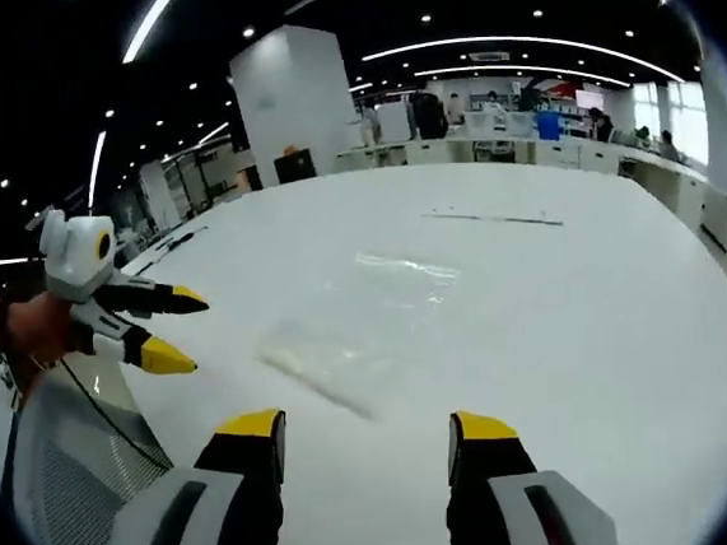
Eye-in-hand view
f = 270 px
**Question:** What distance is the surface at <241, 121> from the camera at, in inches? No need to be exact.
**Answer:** Approximately 100 inches.

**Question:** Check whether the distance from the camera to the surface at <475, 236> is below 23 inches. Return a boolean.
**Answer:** True

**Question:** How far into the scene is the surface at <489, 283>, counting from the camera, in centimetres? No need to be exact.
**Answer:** Approximately 31 centimetres.

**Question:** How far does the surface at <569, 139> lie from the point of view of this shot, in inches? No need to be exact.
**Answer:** About 62 inches from the camera.

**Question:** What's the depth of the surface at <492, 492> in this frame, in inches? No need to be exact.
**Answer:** Somewhere near 2 inches.

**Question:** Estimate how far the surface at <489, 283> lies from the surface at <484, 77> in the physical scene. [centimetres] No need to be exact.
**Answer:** Straight line: 659 centimetres.

